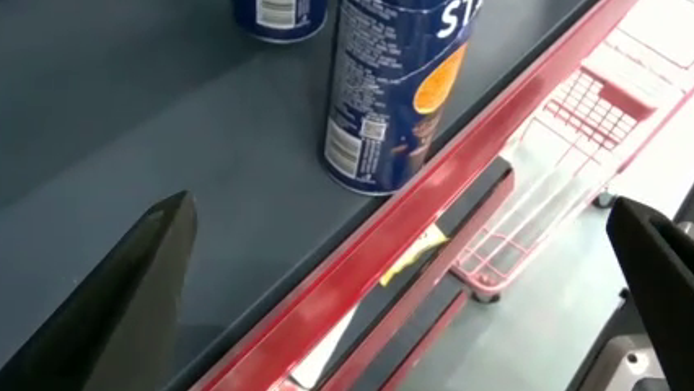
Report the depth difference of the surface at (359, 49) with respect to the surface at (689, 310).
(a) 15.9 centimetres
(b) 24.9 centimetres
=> (a)
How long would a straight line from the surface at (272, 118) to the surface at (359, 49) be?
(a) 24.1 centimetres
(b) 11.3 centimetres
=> (b)
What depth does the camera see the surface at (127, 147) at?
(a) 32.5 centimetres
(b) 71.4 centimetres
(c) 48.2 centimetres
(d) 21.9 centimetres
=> (a)
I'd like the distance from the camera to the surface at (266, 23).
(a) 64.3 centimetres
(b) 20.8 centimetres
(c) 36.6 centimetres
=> (c)
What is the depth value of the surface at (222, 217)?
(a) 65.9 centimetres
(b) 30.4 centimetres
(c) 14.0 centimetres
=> (b)
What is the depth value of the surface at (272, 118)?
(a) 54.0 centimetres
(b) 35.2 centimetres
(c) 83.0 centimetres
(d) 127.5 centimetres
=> (b)
